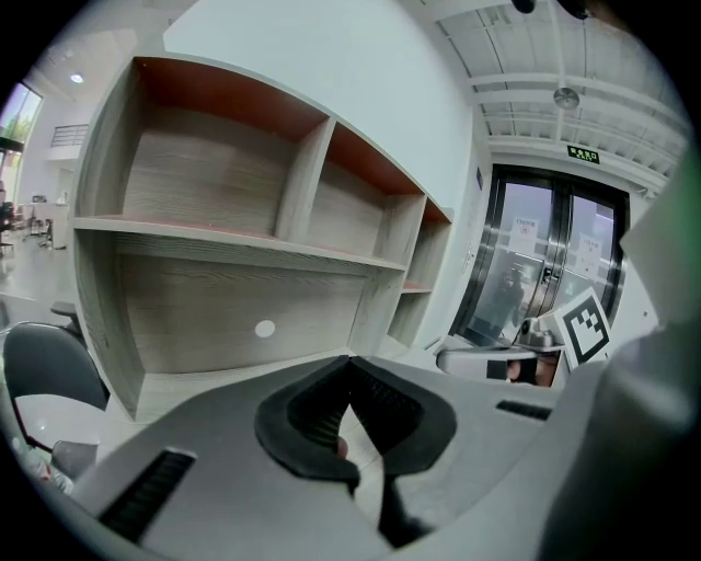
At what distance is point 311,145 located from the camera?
0.221m

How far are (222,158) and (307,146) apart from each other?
159mm

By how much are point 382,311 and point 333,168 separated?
1.355 feet

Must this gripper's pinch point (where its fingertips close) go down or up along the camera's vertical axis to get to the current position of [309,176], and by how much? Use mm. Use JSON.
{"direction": "up", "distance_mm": 202}

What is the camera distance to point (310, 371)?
0.258ft

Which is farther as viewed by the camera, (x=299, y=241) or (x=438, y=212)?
(x=438, y=212)

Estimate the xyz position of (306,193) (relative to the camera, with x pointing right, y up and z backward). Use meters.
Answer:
(-0.061, 0.122, -0.217)

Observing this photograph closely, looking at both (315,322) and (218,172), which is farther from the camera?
(315,322)

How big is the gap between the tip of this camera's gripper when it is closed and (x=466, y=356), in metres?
0.113

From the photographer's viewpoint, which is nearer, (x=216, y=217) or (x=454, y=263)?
(x=216, y=217)

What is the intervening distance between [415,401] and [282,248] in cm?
22.1

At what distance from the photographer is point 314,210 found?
0.365m

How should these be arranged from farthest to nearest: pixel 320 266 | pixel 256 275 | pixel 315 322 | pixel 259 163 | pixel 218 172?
pixel 315 322
pixel 320 266
pixel 256 275
pixel 259 163
pixel 218 172

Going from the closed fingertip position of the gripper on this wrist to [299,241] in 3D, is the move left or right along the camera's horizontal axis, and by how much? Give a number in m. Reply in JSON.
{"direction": "left", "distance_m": 0.080}

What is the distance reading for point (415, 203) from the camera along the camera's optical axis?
0.414 m

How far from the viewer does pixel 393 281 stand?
1.517 feet

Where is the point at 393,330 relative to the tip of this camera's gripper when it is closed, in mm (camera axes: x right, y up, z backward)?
(200, -189, -626)

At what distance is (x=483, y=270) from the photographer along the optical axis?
1.759m

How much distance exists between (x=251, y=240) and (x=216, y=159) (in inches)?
8.01

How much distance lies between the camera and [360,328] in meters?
0.547

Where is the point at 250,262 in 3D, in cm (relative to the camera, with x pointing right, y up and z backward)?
(-19.6, 3.2, -29.9)

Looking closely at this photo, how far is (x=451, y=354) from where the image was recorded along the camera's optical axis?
147mm

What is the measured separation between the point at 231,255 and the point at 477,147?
1.986 meters

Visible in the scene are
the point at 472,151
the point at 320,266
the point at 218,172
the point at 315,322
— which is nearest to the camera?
the point at 218,172

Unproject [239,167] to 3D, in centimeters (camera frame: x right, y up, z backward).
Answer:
(-20.5, 20.9, -24.0)

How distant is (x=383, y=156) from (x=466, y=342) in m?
2.423

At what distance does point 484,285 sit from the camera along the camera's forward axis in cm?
175.2
